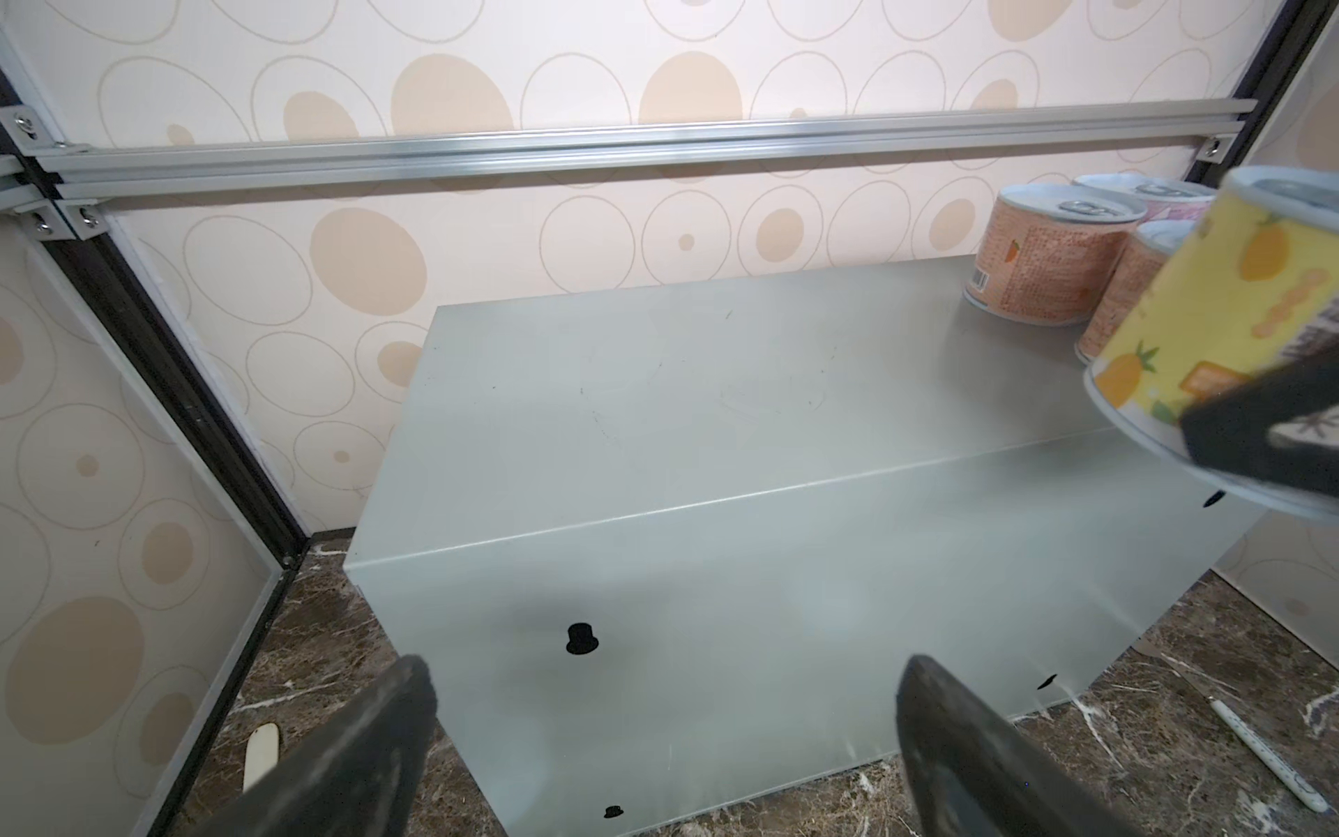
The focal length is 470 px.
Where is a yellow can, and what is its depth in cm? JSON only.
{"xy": [1218, 304], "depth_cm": 12.7}
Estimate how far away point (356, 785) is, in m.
0.073
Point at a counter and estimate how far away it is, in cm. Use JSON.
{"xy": [724, 391], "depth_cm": 24.1}
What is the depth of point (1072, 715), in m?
0.447
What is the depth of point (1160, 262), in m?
0.220
